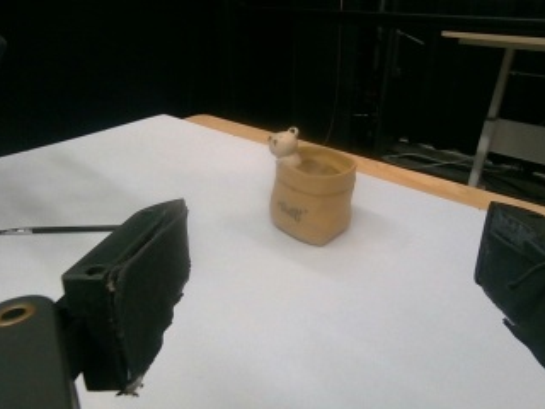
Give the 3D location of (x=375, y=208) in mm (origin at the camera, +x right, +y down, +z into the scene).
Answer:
(120, 5, 423)

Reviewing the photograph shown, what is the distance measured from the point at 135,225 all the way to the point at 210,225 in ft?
1.046

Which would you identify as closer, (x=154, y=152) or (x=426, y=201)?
(x=426, y=201)

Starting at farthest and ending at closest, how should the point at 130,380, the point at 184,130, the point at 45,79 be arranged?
the point at 45,79 → the point at 184,130 → the point at 130,380

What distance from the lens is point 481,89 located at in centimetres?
188.6

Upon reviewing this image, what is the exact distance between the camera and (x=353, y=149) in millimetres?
1798

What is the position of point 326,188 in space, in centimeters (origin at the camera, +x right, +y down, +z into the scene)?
(4.9, -1.5, 33.0)

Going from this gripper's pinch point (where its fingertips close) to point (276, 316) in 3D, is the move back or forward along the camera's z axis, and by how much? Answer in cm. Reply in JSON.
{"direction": "forward", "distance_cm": 17.5}

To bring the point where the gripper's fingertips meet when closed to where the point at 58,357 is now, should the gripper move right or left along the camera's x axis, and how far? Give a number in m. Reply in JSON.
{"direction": "left", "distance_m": 0.045}

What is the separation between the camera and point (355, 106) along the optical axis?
166.5 centimetres

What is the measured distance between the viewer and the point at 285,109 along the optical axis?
1.709 m

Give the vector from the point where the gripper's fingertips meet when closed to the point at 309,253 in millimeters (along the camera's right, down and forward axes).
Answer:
(20, 38, 242)

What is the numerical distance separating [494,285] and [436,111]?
2.269 metres

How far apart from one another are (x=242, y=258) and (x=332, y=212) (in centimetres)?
9.5

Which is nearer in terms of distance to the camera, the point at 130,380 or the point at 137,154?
the point at 130,380

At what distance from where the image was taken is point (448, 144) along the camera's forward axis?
2123 millimetres

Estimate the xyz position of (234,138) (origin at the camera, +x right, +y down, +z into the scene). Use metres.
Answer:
(-0.063, -0.110, 0.627)

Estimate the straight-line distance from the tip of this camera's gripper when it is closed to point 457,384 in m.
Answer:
0.191

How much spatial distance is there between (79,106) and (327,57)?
3.142 feet

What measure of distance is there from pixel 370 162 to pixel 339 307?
1.136ft

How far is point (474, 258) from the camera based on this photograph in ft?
1.115

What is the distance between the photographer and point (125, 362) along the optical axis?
0.224 ft

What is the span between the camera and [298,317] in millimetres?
284

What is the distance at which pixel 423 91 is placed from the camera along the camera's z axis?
6.846 feet

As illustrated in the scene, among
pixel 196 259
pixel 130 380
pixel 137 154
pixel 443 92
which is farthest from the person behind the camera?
pixel 443 92

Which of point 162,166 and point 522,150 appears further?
point 522,150

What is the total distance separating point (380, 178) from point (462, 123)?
5.885ft
